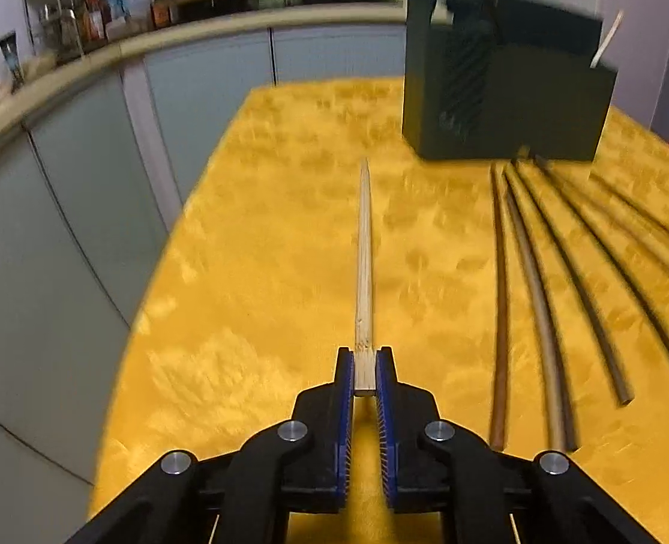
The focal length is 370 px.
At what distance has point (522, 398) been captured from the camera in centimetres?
14.9

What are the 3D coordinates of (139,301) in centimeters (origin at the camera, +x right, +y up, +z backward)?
(-56.7, -8.5, -96.6)

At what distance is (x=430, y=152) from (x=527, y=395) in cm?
22.6

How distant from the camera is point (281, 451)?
7.1cm

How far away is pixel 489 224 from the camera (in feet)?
0.80

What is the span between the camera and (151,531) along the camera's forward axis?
45 millimetres

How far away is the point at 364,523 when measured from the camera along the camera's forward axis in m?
0.12

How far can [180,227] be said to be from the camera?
10.29 inches

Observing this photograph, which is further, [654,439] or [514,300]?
[514,300]

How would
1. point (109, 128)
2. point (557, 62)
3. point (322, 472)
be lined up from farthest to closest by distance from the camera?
point (109, 128)
point (557, 62)
point (322, 472)

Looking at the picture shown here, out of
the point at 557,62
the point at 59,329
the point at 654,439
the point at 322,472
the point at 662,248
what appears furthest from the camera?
the point at 59,329

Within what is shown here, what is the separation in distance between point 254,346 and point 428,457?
12.7cm

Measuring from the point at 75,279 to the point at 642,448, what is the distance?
891 mm

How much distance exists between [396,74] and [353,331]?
0.94 meters

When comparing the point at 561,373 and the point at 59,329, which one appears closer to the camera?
the point at 561,373

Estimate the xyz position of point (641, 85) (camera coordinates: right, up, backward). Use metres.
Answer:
(0.811, 0.506, -0.637)

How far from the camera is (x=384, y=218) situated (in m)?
0.26

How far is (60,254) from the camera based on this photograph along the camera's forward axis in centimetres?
60.3

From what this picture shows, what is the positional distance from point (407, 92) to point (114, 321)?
2.766ft

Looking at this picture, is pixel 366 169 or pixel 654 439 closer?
pixel 654 439

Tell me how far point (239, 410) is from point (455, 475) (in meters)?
0.12

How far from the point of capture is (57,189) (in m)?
0.59

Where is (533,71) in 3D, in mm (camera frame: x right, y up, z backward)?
(167, 172, -248)
